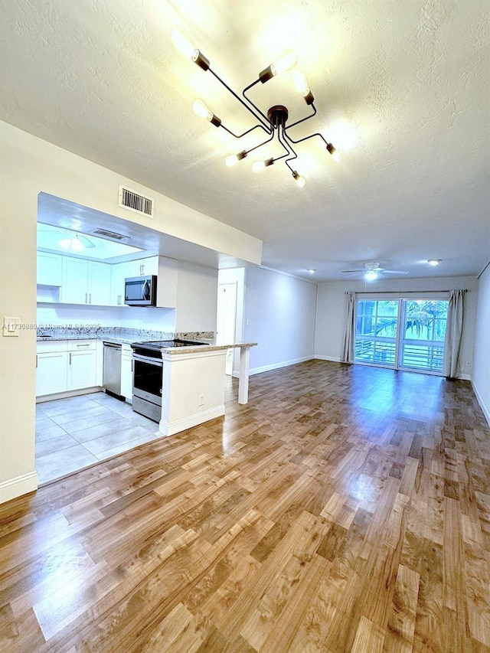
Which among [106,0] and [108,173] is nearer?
[106,0]

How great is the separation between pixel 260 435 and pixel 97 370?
9.70 feet

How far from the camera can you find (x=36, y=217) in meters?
1.96

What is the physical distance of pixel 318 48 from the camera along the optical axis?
1209 mm

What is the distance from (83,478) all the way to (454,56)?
3474mm

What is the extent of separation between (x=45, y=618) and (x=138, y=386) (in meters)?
2.54

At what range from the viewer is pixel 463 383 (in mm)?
6461

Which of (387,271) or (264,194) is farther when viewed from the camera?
(387,271)

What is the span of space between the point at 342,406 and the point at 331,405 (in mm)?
170

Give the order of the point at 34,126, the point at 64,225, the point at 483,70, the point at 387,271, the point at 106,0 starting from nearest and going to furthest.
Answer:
the point at 106,0, the point at 483,70, the point at 34,126, the point at 64,225, the point at 387,271

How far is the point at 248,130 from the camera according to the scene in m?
1.73

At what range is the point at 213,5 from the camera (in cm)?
105

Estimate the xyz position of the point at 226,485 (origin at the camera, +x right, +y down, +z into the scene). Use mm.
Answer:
(-153, 1303, 2227)

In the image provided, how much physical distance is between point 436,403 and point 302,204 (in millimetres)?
4319

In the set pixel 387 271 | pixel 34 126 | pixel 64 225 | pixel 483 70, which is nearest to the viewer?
pixel 483 70

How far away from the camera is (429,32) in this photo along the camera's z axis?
1113 mm

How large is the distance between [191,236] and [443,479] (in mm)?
3483

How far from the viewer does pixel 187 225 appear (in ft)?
9.98

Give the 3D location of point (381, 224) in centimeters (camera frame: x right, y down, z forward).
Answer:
(169, -126, 337)

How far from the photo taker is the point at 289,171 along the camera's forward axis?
2.24 m

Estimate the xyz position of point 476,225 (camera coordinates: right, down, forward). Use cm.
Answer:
(273, -119, 321)

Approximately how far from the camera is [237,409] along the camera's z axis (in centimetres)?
409

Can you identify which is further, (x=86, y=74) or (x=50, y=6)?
(x=86, y=74)
